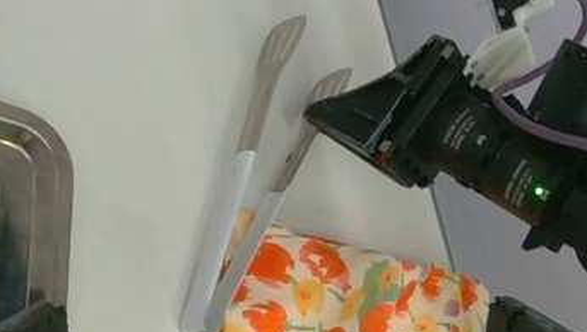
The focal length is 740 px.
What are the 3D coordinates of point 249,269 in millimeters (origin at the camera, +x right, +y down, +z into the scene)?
(-31, 73, 516)

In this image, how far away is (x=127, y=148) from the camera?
19.47 inches

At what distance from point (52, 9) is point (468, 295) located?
1.471 feet

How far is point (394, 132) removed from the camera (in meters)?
0.531

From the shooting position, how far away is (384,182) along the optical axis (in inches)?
28.06

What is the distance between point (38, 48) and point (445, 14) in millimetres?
520

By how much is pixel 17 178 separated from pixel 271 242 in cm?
18.6

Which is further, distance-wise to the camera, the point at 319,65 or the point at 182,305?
the point at 319,65

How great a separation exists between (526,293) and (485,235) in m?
0.078

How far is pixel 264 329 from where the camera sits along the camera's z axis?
503 mm

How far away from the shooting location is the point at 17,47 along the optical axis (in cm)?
45.5

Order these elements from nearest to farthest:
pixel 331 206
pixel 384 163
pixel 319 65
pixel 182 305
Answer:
1. pixel 182 305
2. pixel 384 163
3. pixel 331 206
4. pixel 319 65

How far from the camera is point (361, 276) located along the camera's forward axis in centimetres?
56.4

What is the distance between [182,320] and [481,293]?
35.2 centimetres

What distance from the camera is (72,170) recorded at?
0.450 metres

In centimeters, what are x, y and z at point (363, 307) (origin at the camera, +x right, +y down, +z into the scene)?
(5.5, 11.2, 57.9)

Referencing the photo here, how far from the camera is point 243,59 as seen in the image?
610 mm

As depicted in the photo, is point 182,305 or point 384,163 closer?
point 182,305

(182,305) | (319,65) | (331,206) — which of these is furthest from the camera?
(319,65)

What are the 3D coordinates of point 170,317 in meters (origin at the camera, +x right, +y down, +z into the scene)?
(-0.081, 0.100, 0.478)

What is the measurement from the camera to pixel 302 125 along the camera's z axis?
0.639 meters

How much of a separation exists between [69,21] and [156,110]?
8.3 cm

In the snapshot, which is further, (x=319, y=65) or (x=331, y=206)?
(x=319, y=65)
